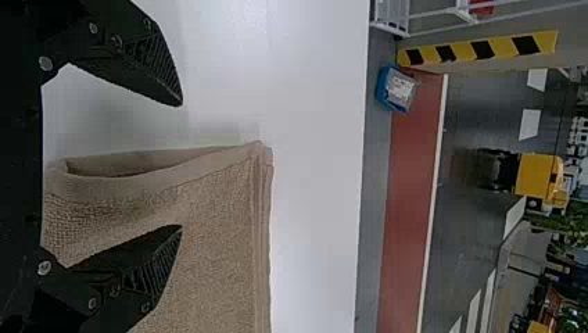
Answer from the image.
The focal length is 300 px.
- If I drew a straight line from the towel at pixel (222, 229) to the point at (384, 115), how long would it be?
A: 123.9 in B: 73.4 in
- B: 73.4 in
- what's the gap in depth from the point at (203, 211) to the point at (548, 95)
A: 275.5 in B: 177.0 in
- A: 275.5 in
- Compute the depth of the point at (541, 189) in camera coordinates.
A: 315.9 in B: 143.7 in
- B: 143.7 in
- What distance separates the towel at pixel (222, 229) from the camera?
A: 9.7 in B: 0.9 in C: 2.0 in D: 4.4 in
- A: 9.7 in
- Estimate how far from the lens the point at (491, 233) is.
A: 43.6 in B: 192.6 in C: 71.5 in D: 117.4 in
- B: 192.6 in
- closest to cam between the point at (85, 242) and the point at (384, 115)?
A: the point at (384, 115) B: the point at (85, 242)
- B: the point at (85, 242)
